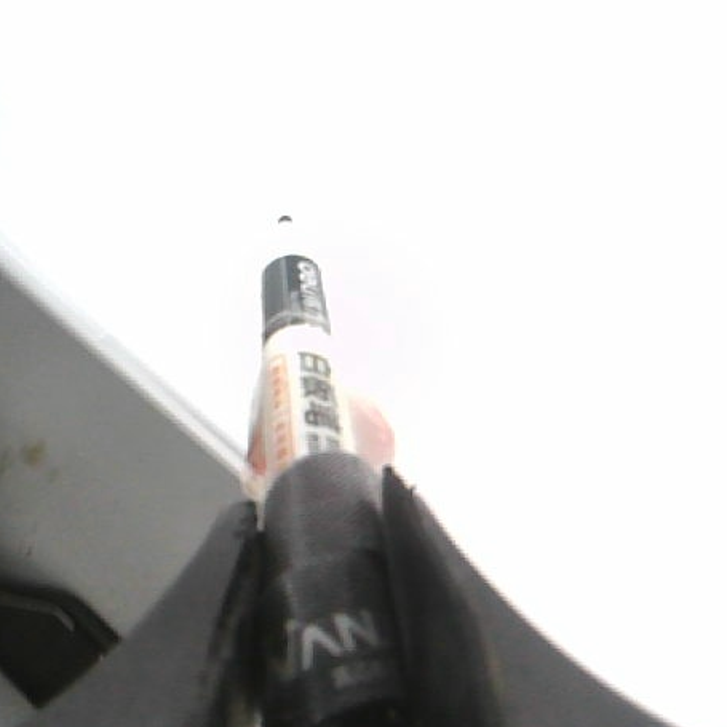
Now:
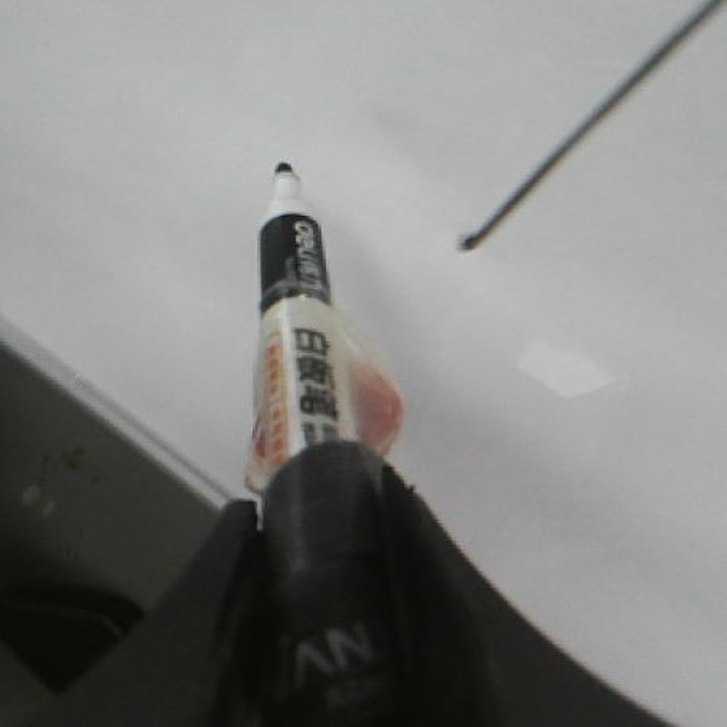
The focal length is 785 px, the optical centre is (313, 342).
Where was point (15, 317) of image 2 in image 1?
[58, 284]
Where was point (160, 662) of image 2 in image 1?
on the gripper
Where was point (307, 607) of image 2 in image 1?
on the gripper
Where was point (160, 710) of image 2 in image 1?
on the gripper
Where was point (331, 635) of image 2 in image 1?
on the gripper
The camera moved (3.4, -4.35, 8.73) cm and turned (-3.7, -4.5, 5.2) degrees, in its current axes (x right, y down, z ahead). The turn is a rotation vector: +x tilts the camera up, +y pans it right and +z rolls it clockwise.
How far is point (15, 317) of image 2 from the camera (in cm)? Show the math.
Match in image 1: (58, 284)
Lens distortion: small
Without the rotation = (58, 284) rotated by (3.7, 4.5, -5.2) degrees = (117, 255)
Parallax in x = 117 - 15 = 102 px
Pixels from centre = 117 - 313 = -196 px
Depth = (focal length * move right - pixels from centre * move ahead) / parallax = (785 * 3.4 - (-196) * 8.73) / 102 = (2669 - (-1711.08)) / 102 = 4380.08 / 102 = 42.9 cm
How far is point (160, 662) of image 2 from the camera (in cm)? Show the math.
Match in image 1: it moves with the camera, so can't triangulate
Estimated depth ~ 7.4 cm
